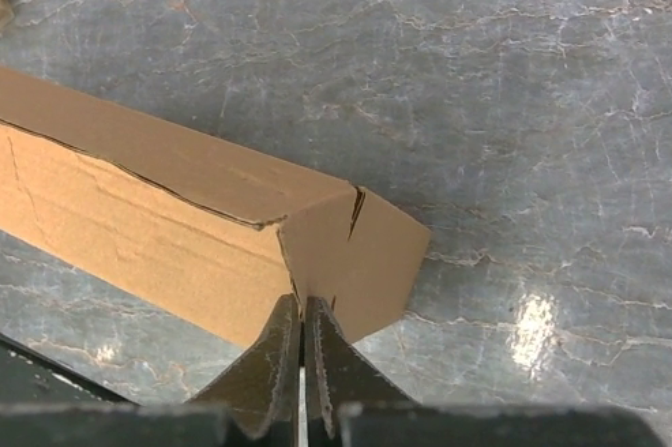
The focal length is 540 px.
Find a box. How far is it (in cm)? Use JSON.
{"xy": [202, 225], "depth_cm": 16.3}
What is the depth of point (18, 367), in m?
0.435
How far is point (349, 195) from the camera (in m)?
0.174
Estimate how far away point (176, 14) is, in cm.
39.9
